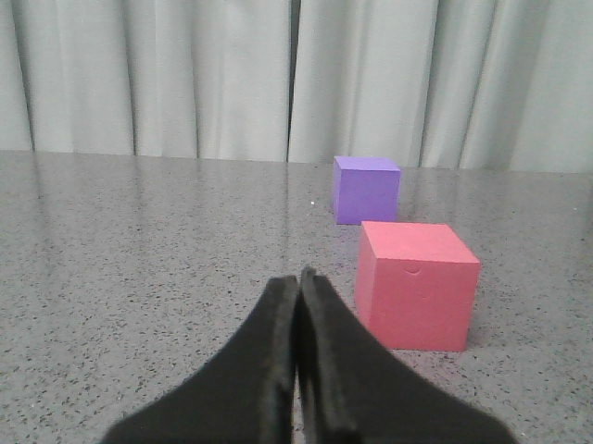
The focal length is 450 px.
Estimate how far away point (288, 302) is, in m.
0.103
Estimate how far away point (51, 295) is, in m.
0.320
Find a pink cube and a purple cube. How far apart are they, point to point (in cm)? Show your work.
Pink cube: at (417, 277), depth: about 26.1 cm
Purple cube: at (365, 180), depth: about 45.9 cm
Gap across the image: about 6.4 cm
Depth gap = 45.9 - 26.1 = 19.8 cm
Straight-line distance = sqrt(gap across the image^2 + depth gap^2) = sqrt(6.4^2 + 19.8^2) = 20.8 cm
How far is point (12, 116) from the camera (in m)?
0.694
